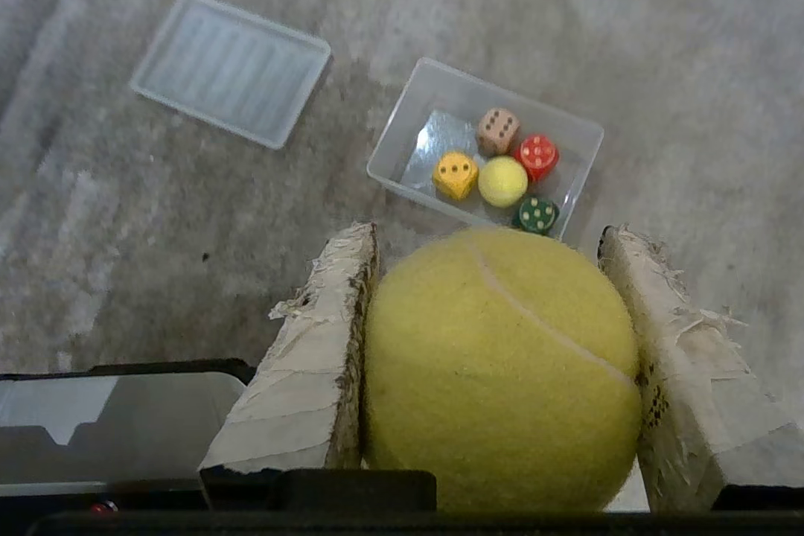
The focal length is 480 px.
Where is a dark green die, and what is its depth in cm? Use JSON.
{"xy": [535, 217], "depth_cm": 61.2}
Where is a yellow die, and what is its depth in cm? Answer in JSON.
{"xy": [456, 170], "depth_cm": 62.7}
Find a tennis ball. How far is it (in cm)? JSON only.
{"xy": [502, 179], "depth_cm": 61.8}
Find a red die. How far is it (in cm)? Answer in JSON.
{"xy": [535, 153], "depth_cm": 62.6}
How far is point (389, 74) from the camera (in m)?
0.711
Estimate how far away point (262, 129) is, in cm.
70.9
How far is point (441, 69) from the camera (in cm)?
61.3
